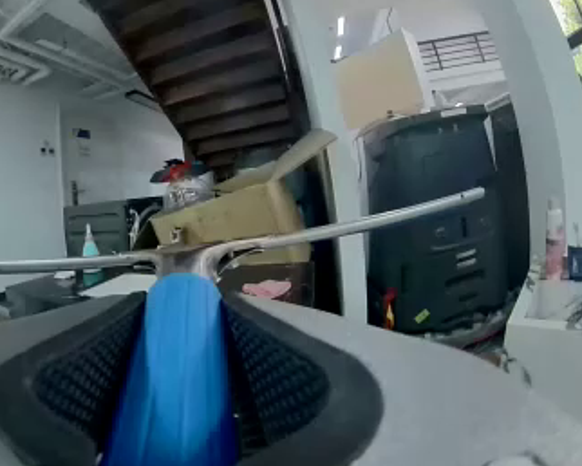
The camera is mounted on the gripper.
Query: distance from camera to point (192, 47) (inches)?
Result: ~70.9in.
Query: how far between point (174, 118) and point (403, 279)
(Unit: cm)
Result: ~241.1cm.
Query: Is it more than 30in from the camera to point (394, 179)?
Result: Yes.
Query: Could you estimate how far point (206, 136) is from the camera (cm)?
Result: ~268.8cm.
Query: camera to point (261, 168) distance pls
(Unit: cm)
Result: ~142.4cm.
